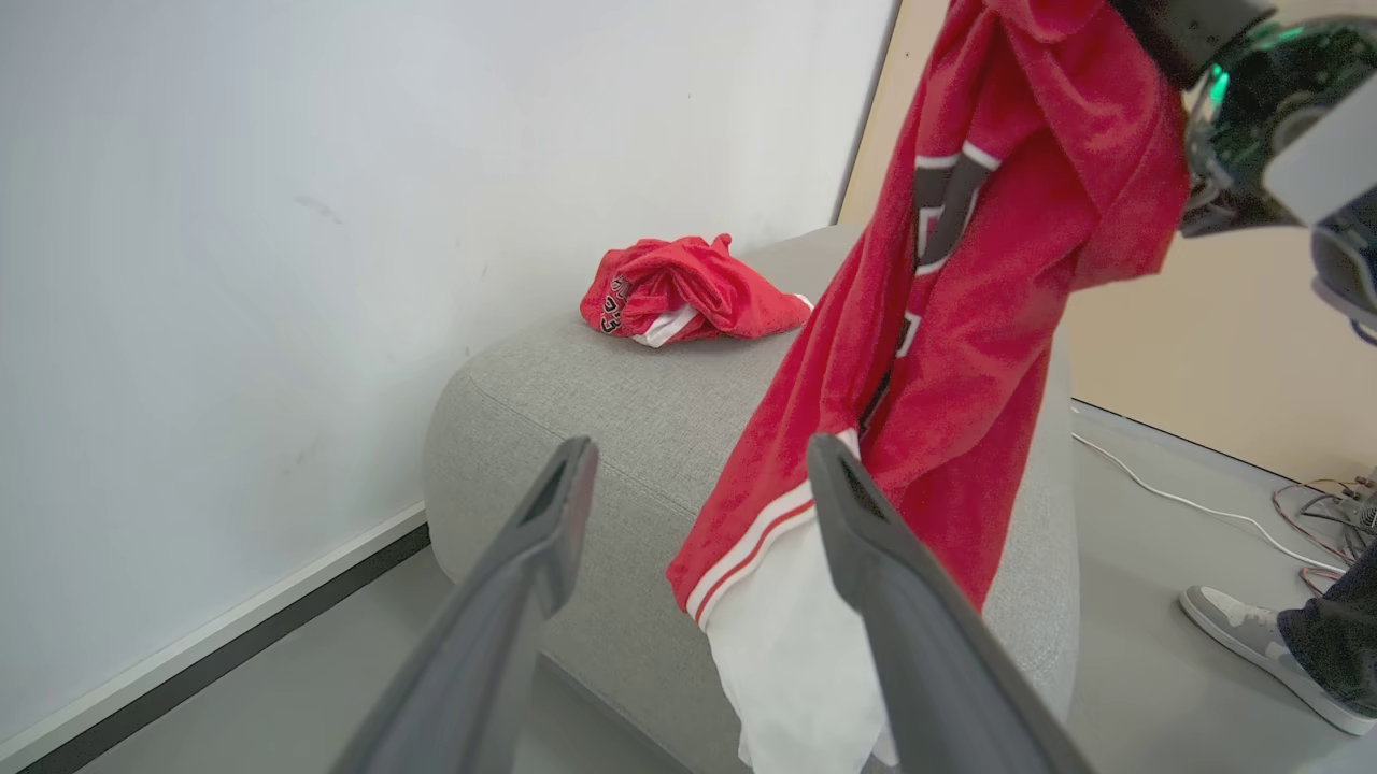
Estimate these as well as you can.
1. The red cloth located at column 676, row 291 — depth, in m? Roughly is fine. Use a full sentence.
The red cloth located at column 676, row 291 appears at a camera distance of 0.47 m.
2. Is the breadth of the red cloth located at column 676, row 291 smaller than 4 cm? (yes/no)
No.
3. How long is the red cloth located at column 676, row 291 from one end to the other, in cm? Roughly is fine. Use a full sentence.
Along its longest axis, the red cloth located at column 676, row 291 measures 18 cm.
